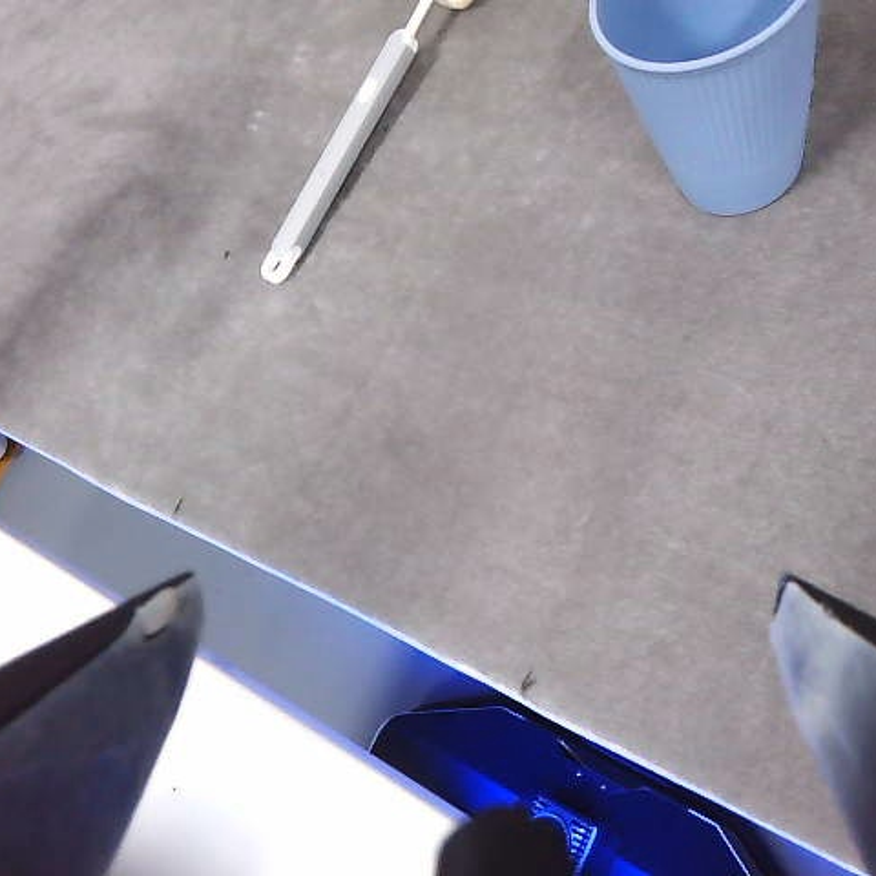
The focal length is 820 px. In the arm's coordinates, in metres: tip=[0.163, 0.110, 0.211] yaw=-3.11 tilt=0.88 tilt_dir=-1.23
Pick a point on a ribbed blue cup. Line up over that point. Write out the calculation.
Ribbed blue cup: pixel (716, 72)
Where the gripper would land: (677, 733)
Offset right in the picture: about 0.048 m
Offset up in the picture: about 0.201 m
Picture right, in the arm's axes = (cos(yaw), sin(yaw)) = (cos(-3.11), sin(-3.11)) = (-1.000, -0.032)
Picture up, in the arm's axes = (-sin(yaw), cos(yaw)) = (0.032, -1.000)
Move = offset right * picture right + offset up * picture up = 0.048 * (-1.000, -0.032) + 0.201 * (0.032, -1.000) = (-0.042, -0.203) m
Target = tip + move = (0.163, 0.110) + (-0.042, -0.203) = (0.121, -0.093) m
Distance to move = sqrt((-0.042)^2 + (-0.203)^2) = 0.207 m
Lined up already (within 0.02 m)? 0.207 >= 0.02, so no
